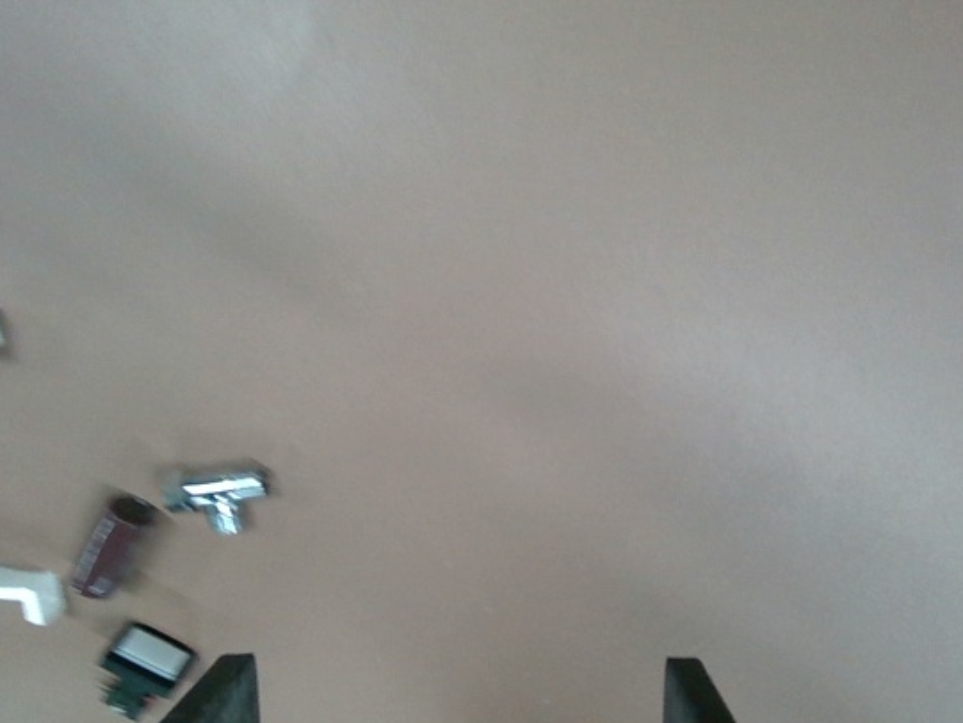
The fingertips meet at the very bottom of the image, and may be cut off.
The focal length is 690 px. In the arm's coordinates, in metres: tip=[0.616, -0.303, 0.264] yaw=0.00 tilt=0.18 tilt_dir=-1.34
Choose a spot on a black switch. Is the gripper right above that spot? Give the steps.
Black switch: pixel (146, 659)
Where the gripper would land: (467, 421)
Gap right in the picture ≈ -0.211 m
Gap up in the picture ≈ -0.147 m
Picture right, in the arm's axes = (cos(yaw), sin(yaw)) = (cos(0.00), sin(0.00)) = (1.000, 0.000)
Picture up, in the arm's axes = (-sin(yaw), cos(yaw)) = (0.000, 1.000)
Move = gap right × picture right + gap up × picture up = -0.211 × (1.000, 0.000) + (-0.147) × (0.000, 1.000) = (-0.211, -0.147) m
Goal = tip + move = (0.616, -0.303) + (-0.211, -0.147) = (0.405, -0.450) m
Distance to move = √((-0.211)² + (-0.147)²) = 0.257 m
Lined up (within 0.02 m)? 0.257 ≥ 0.02, so no
